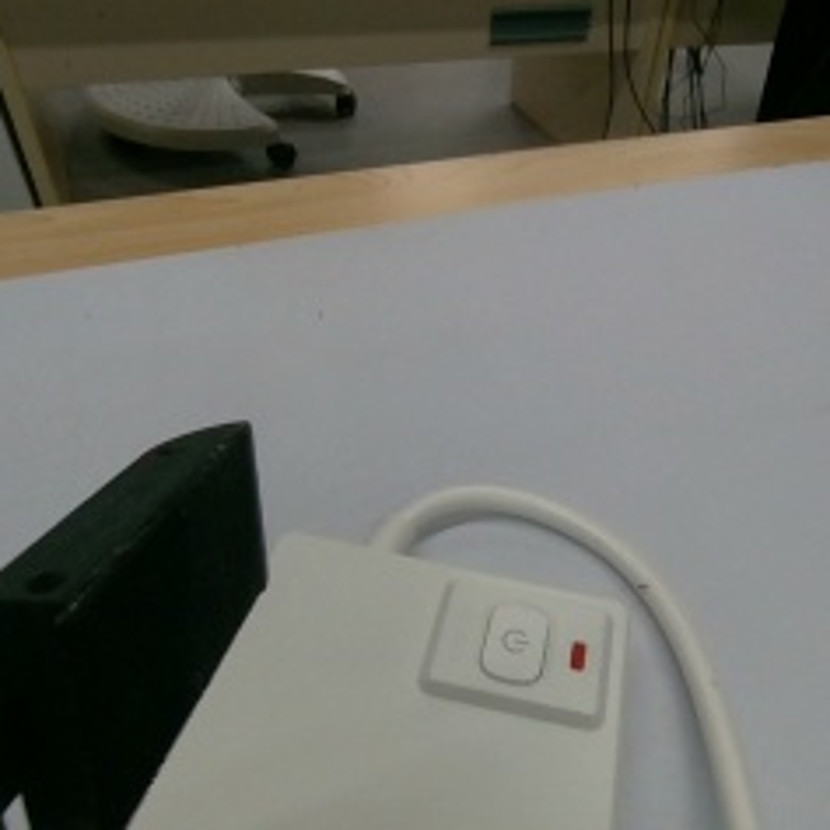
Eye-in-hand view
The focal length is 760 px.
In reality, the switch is 1.4 centimeters wide.
